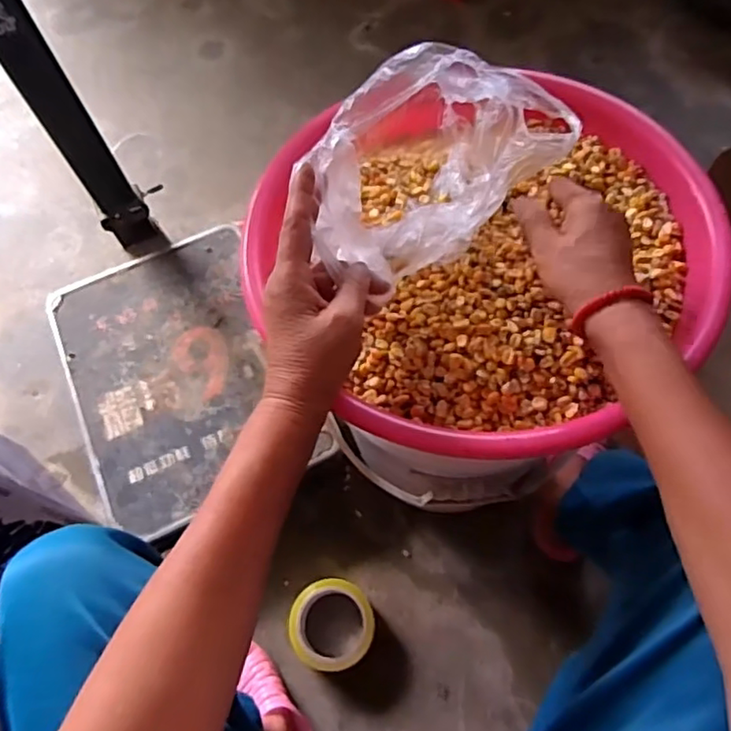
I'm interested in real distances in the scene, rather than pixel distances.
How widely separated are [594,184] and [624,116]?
6.4 cm

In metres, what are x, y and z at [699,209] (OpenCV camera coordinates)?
(0.261, -0.122, 0.473)

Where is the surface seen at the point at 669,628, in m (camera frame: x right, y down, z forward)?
(0.199, 0.172, 0.396)

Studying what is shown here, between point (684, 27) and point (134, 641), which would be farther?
point (684, 27)

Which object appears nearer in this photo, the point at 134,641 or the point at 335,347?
the point at 134,641

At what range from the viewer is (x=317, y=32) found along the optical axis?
4.284ft

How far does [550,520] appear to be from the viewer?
2.548 ft

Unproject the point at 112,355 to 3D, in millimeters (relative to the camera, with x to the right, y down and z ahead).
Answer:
(-364, -14, 870)

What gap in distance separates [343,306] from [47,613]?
0.338 metres

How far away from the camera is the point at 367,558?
0.835 m

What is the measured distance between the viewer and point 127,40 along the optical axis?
1279 millimetres

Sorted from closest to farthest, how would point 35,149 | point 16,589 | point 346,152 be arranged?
point 346,152 < point 16,589 < point 35,149

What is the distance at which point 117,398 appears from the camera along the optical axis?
0.836 metres

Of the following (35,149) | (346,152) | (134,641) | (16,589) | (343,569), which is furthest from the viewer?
(35,149)

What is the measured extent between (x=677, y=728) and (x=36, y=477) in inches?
33.87

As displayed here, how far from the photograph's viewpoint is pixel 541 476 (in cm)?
65.9

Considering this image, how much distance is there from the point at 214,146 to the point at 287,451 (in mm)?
995

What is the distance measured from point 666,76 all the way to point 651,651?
111.8 centimetres

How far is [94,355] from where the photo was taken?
2.860 feet

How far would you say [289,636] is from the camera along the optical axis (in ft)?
2.482

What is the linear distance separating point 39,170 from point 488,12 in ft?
3.068

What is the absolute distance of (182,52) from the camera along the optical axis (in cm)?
125.6

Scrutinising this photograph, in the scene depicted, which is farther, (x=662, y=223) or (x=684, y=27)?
(x=684, y=27)
